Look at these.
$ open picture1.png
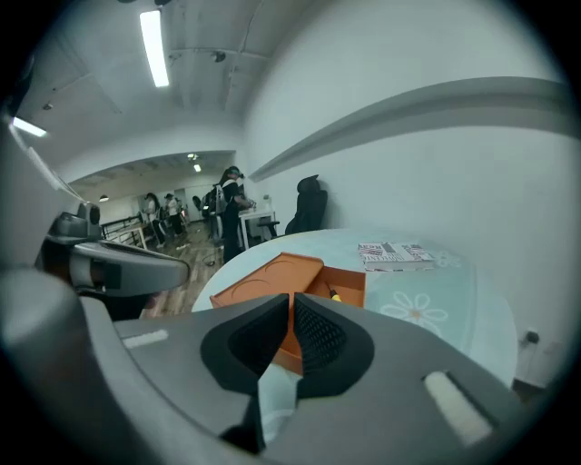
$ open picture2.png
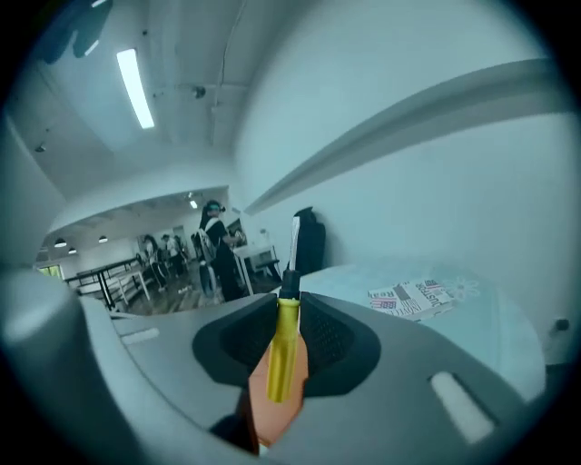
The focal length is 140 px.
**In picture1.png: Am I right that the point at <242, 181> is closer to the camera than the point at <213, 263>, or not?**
no

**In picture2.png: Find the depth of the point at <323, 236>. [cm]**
98.3 centimetres.

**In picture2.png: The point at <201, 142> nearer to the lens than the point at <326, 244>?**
no

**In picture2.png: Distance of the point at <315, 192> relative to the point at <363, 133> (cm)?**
59.3 centimetres

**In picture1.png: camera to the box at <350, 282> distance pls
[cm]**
Close to 32.2 centimetres.

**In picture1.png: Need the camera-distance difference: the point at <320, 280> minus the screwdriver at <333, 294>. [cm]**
The point at <320, 280> sits 6.8 centimetres further back.

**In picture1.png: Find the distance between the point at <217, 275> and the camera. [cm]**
Estimated at 46.8 centimetres.

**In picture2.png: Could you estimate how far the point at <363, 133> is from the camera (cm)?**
The camera is 62.5 centimetres from the point at <363, 133>.

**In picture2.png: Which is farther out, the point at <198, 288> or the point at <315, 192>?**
I'd go with the point at <198, 288>.

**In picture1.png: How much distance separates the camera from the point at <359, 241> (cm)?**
Around 64.2 centimetres.

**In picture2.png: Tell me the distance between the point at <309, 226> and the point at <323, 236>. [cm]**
approx 18.2 centimetres

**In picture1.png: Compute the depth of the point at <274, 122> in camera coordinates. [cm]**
Estimated at 138.7 centimetres.

